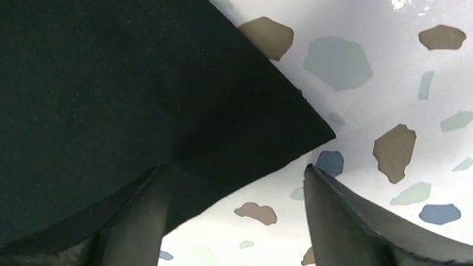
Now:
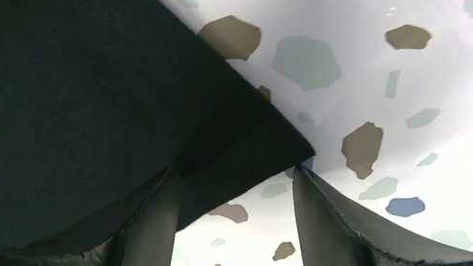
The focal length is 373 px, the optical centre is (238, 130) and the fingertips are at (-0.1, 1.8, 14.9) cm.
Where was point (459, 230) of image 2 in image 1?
out of view
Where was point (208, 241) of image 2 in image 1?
[236, 242]
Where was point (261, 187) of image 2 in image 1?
[288, 188]
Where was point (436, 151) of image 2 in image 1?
[472, 156]
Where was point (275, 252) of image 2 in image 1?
[303, 257]
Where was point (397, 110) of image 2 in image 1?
[431, 113]
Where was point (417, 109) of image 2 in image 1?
[452, 112]
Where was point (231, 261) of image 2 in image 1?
[260, 264]
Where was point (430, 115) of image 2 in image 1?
[466, 118]
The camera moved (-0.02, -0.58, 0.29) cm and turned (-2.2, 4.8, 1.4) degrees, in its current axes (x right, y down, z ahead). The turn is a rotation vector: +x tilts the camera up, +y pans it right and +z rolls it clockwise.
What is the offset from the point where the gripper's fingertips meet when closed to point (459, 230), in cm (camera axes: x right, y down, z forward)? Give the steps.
Match in image 1: out of view, so can't triangulate
Depth by eye ≈ 16.2 cm
Right of the camera = (x − centre x) × depth ÷ focal length = (459 − 238) × 16.2 ÷ 373 = 9.6 cm
Down from the camera = (y − centre y) × depth ÷ focal length = (230 − 130) × 16.2 ÷ 373 = 4.3 cm
Offset = (right, down, depth) − fingertips = (9.6, 4.3, 16.2) − (-0.1, 1.8, 14.9) = (9.7, 2.5, 1.3) cm
If I closed now, would that point be between the fingertips? no
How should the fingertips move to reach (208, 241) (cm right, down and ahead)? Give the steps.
Match in image 1: (236, 242)
Lens distortion: small
With the camera's turn undone = (236, 242) rotated by (2.2, -4.8, -1.4) degrees = (207, 227)
Shift in y = 227 − 241 = -14 px
Pixels from centre = 227 − 130 = 97 px
Depth = (focal length × move down − pixels from centre × move ahead) ÷ shift = (373 × (-0.58) − 97 × 0.29) ÷ (-14) = (-216.34 − 28.13) ÷ (-14) = -244.47 ÷ (-14) = 17.5 cm
Right of the camera = (x − centre x) × depth ÷ focal length = (208 − 238) × 17.5 ÷ 373 = -1.4 cm
Down from the camera = (y − centre y) × depth ÷ focal length = (241 − 130) × 17.5 ÷ 373 = 5.2 cm
Offset = (right, down, depth) − fingertips = (-1.4, 5.2, 17.5) − (-0.1, 1.8, 14.9) = (-1.3, 3.4, 2.6) cm
If I closed now, would that point be between the fingertips? no
